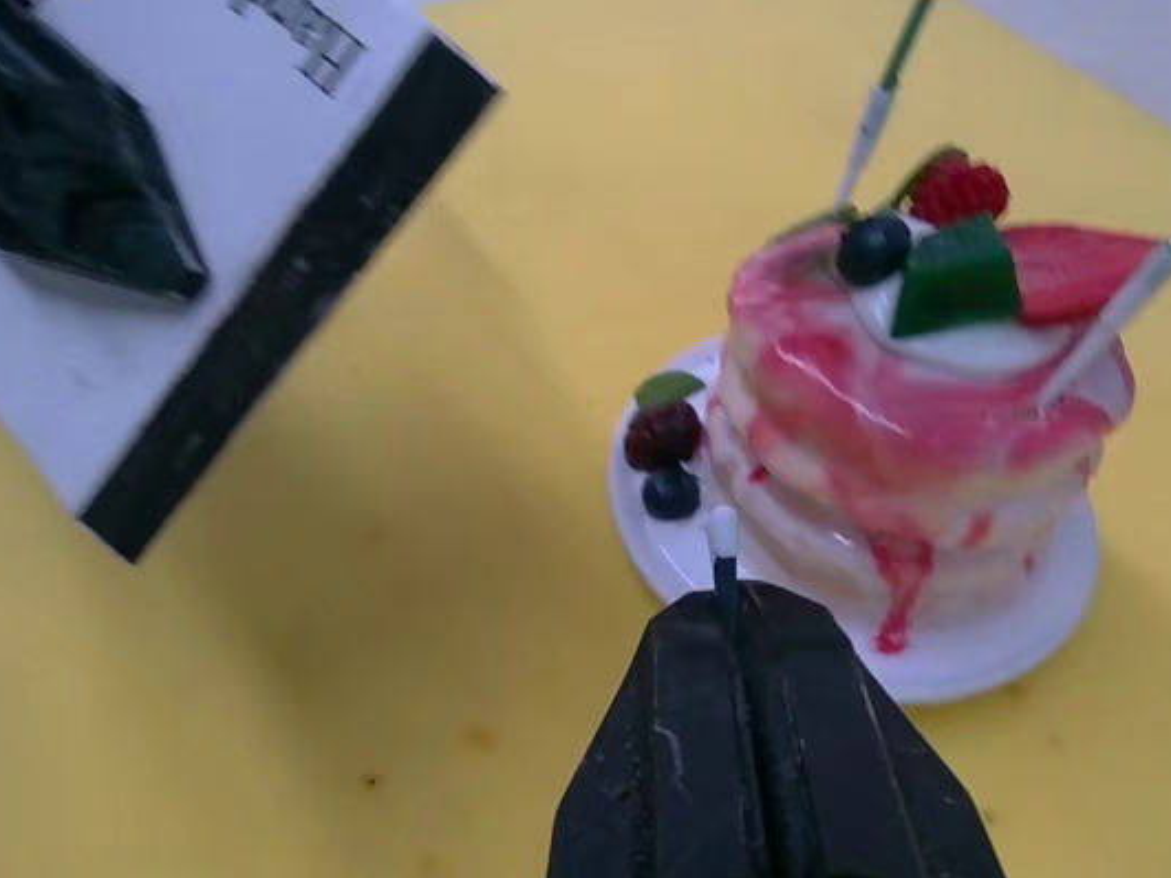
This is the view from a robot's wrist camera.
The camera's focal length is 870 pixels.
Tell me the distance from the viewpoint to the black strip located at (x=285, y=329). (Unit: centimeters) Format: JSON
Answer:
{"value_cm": 11.1}
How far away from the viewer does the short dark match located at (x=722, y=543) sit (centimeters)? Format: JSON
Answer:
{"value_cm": 10.9}
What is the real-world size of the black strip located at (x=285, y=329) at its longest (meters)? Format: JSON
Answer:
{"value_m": 0.079}
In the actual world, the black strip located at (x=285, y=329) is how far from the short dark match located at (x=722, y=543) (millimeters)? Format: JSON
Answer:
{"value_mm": 63}
